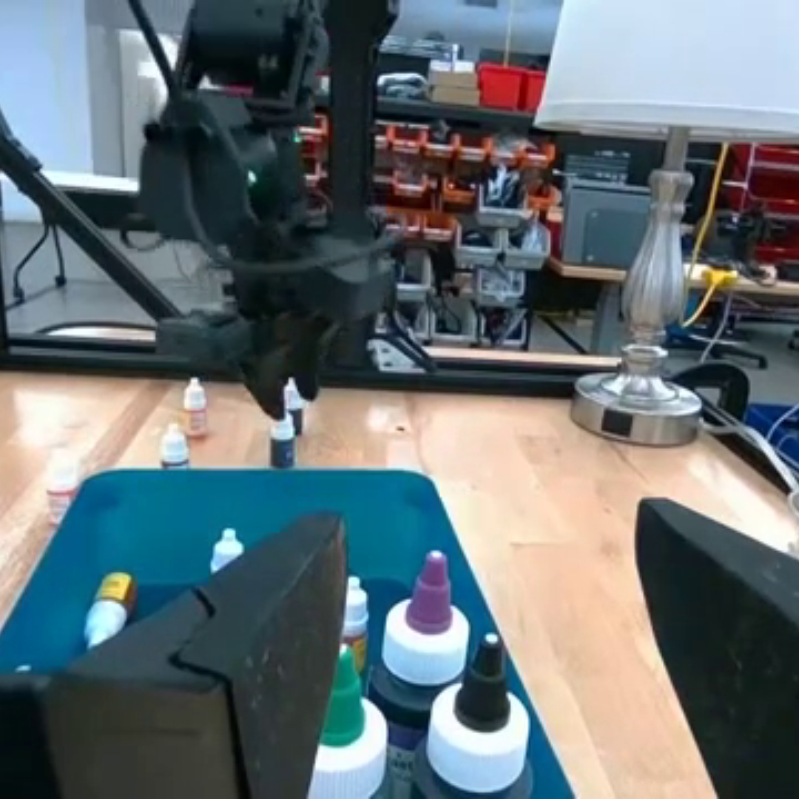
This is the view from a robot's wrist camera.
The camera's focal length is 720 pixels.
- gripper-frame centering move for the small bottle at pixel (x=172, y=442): left 18.7 cm, down 14.8 cm
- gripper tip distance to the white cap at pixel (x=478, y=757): 11.0 cm
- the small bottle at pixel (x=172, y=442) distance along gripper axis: 36.5 cm
